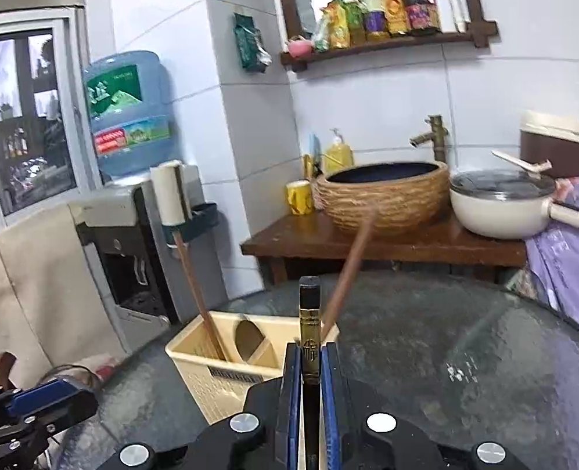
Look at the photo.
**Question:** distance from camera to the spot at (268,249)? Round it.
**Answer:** 1.03 meters.

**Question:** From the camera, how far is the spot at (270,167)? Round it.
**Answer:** 1.22 meters.

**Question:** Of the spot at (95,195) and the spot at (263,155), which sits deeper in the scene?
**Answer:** The spot at (263,155).

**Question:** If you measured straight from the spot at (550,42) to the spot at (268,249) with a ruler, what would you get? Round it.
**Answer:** 1.14 meters.

